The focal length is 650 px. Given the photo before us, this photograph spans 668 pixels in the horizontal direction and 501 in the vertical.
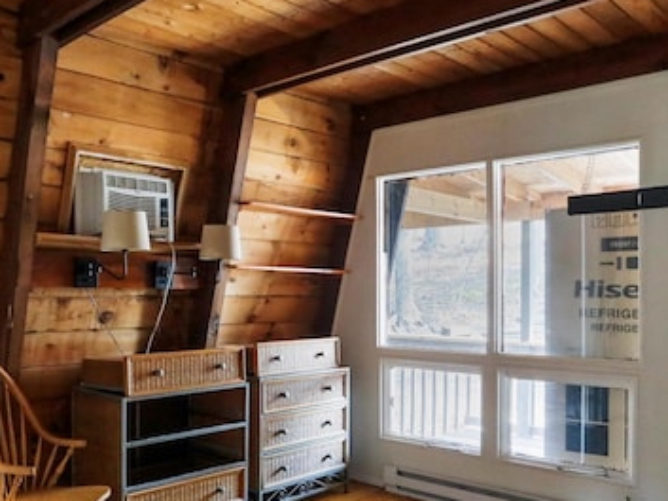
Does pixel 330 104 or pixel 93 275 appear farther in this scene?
pixel 330 104

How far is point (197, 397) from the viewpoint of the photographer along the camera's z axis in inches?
151

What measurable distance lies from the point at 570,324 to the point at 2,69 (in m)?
3.14

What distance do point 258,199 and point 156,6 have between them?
143 cm

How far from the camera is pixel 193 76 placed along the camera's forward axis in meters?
3.51

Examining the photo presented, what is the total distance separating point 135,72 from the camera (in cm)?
322

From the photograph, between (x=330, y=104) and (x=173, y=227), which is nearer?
(x=173, y=227)

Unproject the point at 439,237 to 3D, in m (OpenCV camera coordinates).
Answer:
(0.66, -0.07, 4.31)

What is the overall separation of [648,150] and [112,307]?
2.88 metres

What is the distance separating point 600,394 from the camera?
11.9 ft

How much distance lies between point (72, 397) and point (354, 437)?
6.73 ft

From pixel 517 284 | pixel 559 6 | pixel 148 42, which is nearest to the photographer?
pixel 559 6

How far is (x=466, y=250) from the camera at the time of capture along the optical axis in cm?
419

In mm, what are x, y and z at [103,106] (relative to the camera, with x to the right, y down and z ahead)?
(-1124, -696, 3117)

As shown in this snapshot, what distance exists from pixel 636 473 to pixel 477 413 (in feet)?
2.96

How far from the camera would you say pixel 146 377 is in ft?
10.1

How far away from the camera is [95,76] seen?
10.0 ft

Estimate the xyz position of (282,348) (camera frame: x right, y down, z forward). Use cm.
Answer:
(-31, 59, 384)

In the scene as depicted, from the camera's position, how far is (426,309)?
171 inches

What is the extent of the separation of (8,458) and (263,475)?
1.43 m

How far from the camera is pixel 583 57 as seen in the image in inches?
147

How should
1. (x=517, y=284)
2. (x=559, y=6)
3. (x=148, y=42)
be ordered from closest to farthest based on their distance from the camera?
(x=559, y=6)
(x=148, y=42)
(x=517, y=284)

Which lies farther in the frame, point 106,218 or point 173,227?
point 173,227
